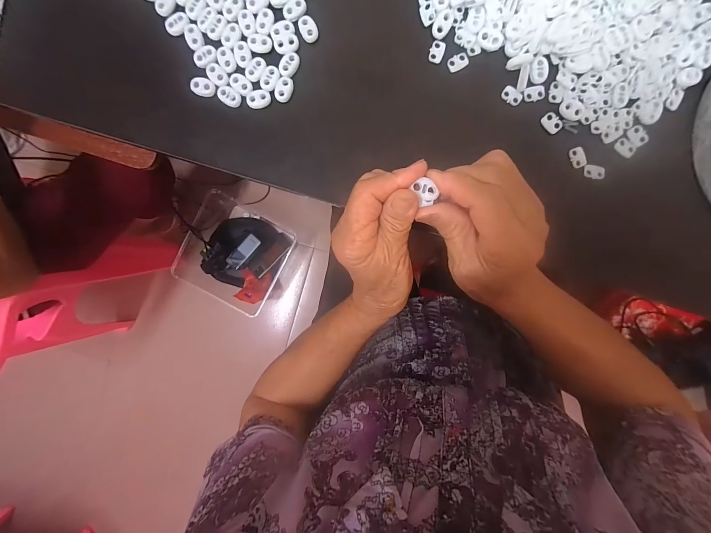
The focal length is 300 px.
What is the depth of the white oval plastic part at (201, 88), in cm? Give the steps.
Endpoints: (189, 87), (216, 87)
Real size ≈ 2.4 cm
Size in the image = 216 - 189 = 27 px
Distance from the camera = focal length × real size / size in the image = 300 × 2.4 / 27 = 26.7 cm
